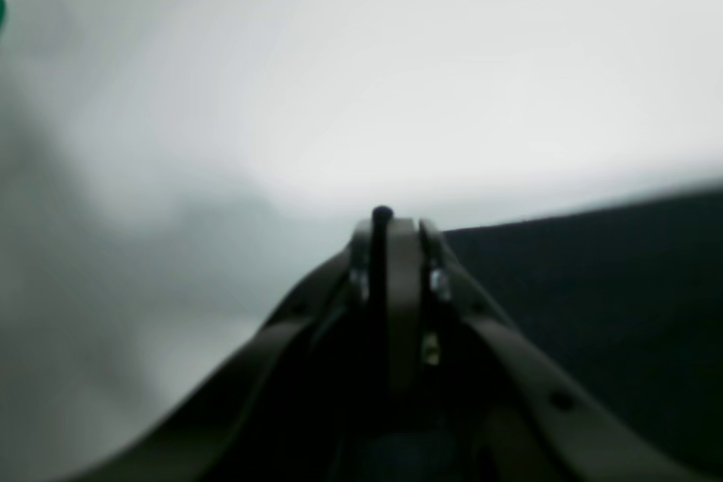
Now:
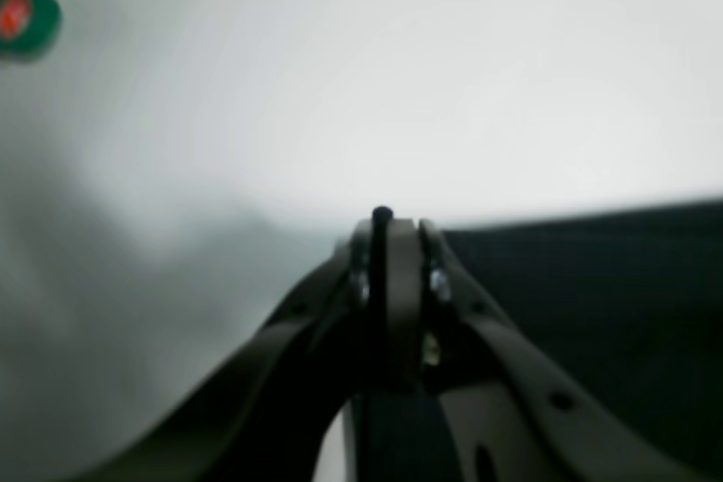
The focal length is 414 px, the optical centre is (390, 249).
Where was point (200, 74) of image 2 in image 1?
[160, 115]
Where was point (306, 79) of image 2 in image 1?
[281, 142]
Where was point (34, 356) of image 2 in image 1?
out of view
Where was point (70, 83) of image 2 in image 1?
[4, 98]
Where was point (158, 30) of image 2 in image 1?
[118, 57]
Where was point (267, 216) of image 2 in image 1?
[218, 290]
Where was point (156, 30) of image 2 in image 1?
[115, 56]
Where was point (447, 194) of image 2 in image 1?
hidden
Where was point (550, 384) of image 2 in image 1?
on the gripper
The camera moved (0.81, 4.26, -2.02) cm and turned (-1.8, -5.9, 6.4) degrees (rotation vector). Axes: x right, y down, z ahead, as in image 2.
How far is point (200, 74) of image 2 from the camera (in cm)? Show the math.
Match in image 1: (160, 115)
Lens distortion: small
Without the rotation = (160, 115) rotated by (1.8, 5.9, -6.4) degrees = (198, 131)
Parallax in y = 131 − 74 = 57 px
Pixels from centre = 131 − 249 = -118 px
Depth = (focal length × move down − pixels from centre × move ahead) ÷ parallax = (414 × 4.26 − (-118) × (-2.02)) ÷ 57 = (1763.64 − 238.36) ÷ 57 = 1525.28 ÷ 57 = 26.8 cm
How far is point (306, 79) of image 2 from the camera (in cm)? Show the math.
Match in image 1: (281, 142)
Lens distortion: small
Without the rotation = (281, 142) rotated by (1.8, 5.9, -6.4) degrees = (313, 141)
Parallax in y = 141 − 79 = 62 px
Pixels from centre = 141 − 249 = -108 px
Depth = (focal length × move down − pixels from centre × move ahead) ÷ parallax = (414 × 4.26 − (-108) × (-2.02)) ÷ 62 = (1763.64 − 218.16) ÷ 62 = 1545.48 ÷ 62 = 24.9 cm
